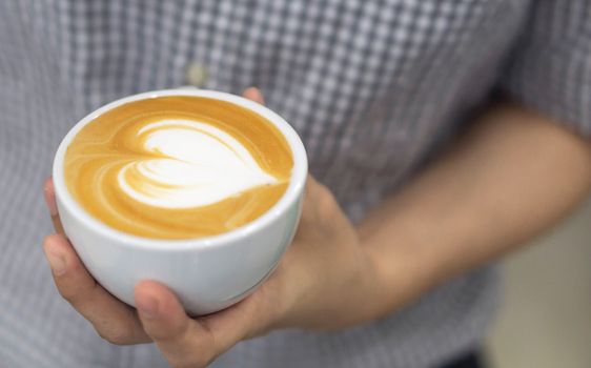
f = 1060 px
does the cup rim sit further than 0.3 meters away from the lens Yes
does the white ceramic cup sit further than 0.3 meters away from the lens Yes
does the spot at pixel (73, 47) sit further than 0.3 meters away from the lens Yes
